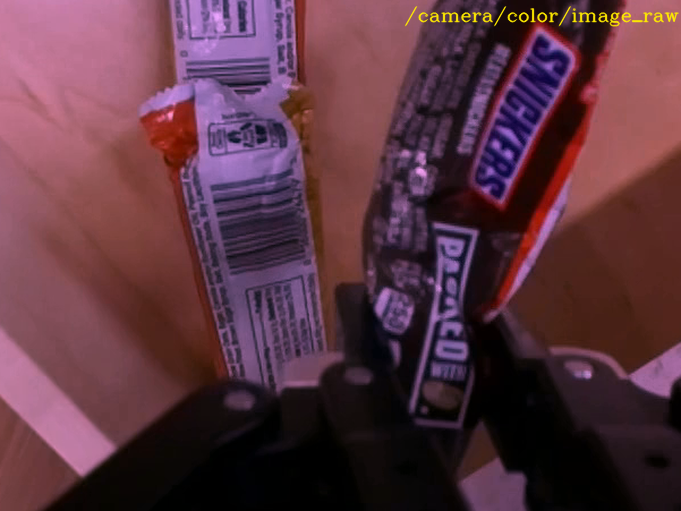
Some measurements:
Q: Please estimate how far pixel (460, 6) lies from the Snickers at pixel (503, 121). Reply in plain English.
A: I get 2.0 cm.
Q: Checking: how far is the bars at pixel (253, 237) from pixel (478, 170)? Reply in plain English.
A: Roughly 11.0 cm in a straight line.
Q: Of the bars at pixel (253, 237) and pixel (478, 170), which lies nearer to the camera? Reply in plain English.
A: Should be pixel (478, 170).
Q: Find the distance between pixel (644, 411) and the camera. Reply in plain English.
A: 12.2 cm or so.
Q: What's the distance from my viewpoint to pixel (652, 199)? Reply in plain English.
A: The camera is 29.8 cm from pixel (652, 199).
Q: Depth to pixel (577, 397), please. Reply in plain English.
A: Around 12.3 cm.
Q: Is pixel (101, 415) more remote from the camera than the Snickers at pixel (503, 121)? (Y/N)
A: Y.
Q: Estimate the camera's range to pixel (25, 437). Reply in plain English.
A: The depth is 49.7 cm.
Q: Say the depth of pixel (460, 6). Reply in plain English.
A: 13.4 cm from the camera.
